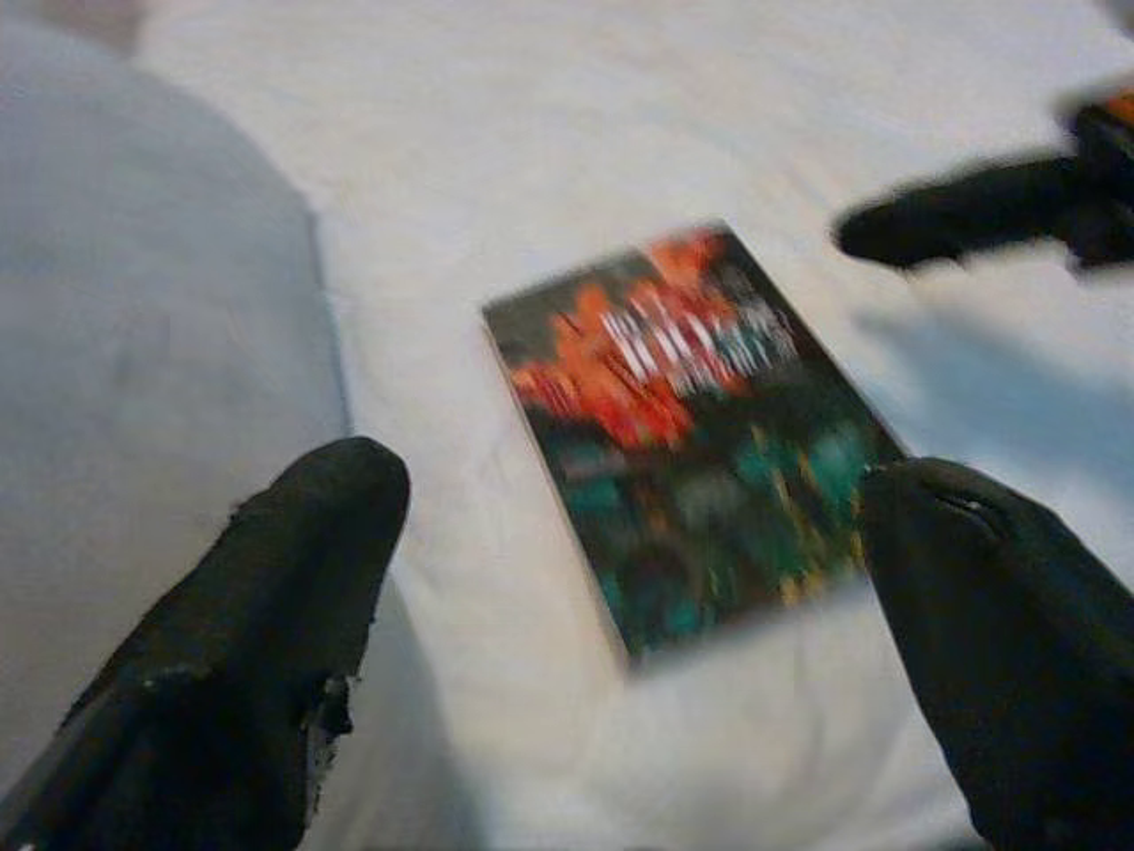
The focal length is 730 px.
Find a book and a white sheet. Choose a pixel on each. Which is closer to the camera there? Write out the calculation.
Book: at (706, 442), depth ≈ 32.0 cm
White sheet: at (473, 146), depth ≈ 49.8 cm
Compare the depths: 32.0 < 49.8
Closer: book
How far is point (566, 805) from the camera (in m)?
0.26
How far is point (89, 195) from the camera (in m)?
0.25
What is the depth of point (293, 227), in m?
0.43
